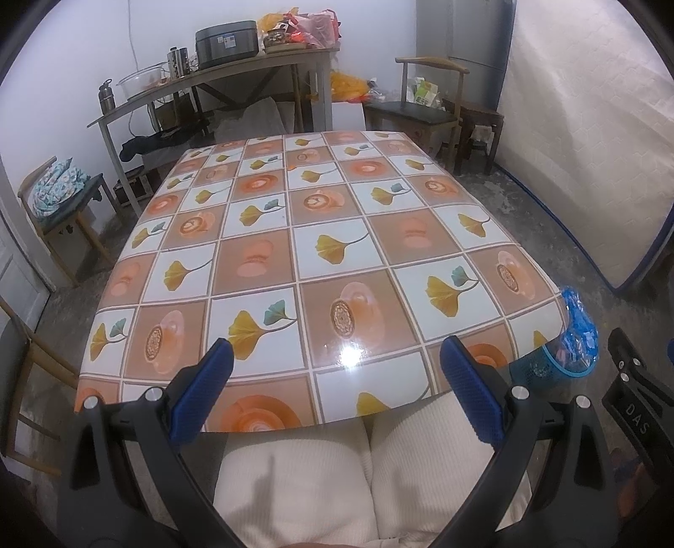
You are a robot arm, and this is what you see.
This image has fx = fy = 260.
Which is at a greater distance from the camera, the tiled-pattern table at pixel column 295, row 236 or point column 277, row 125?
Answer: point column 277, row 125
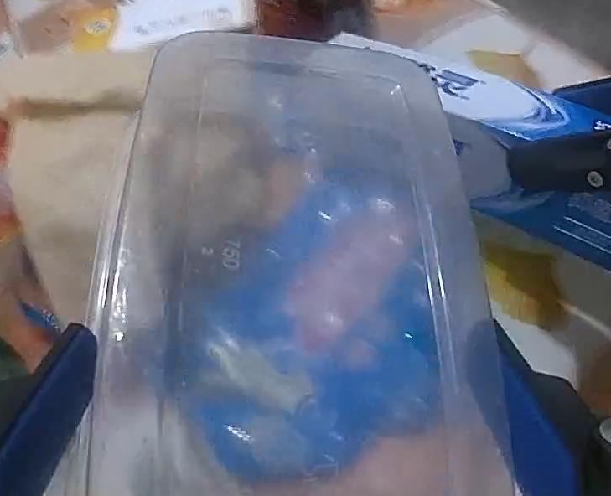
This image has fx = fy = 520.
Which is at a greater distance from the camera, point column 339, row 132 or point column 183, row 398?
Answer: point column 339, row 132
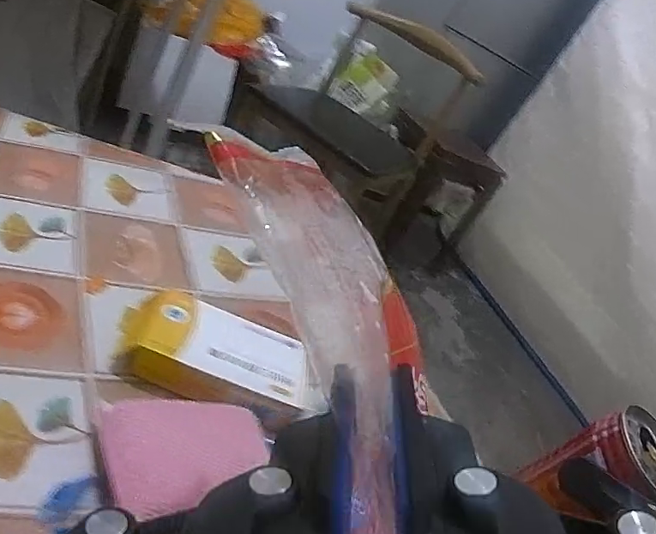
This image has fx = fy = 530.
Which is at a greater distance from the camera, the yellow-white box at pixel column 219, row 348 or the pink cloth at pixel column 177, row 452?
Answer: the yellow-white box
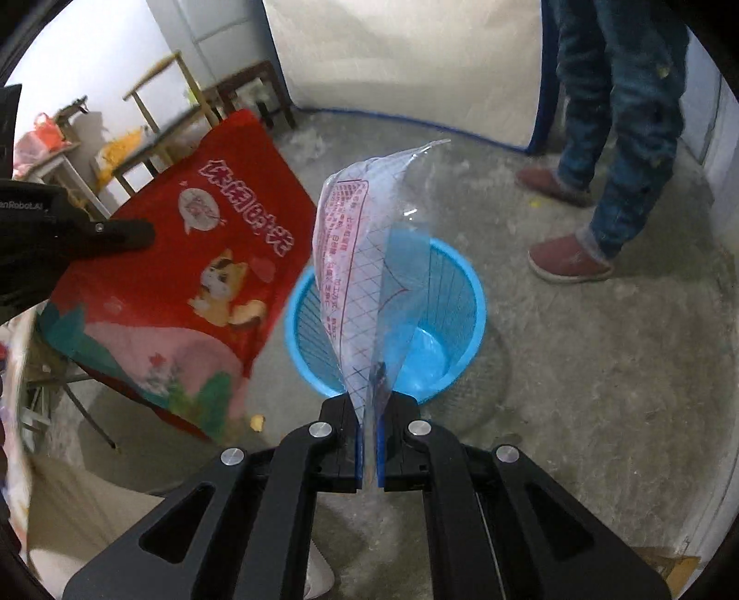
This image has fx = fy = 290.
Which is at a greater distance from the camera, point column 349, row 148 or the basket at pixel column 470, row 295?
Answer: point column 349, row 148
